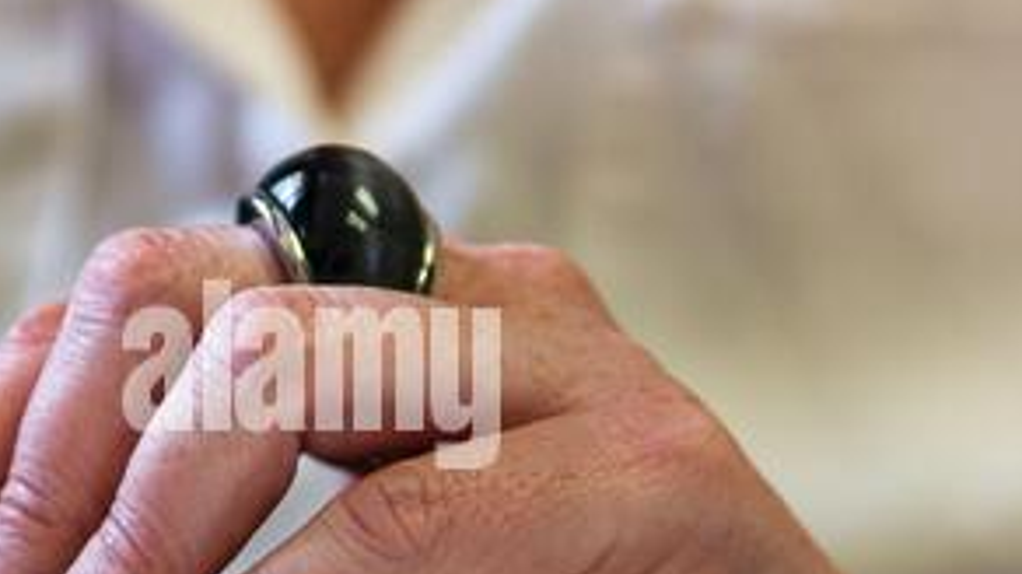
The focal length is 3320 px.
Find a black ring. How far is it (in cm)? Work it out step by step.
Position in the image: (344, 222)
Edge pixels: (257, 187), (435, 257)
Apparent span = sqrt((435 - 257)**2 + (257 - 187)**2) = 191 px
Real span ~ 2.5 cm
Depth = focal length * real span / apparent span = 3320 * 2.5 / 191 = 43.5 cm
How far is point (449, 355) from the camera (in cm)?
40.5
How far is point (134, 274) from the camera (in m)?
0.424
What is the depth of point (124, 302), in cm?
42.2
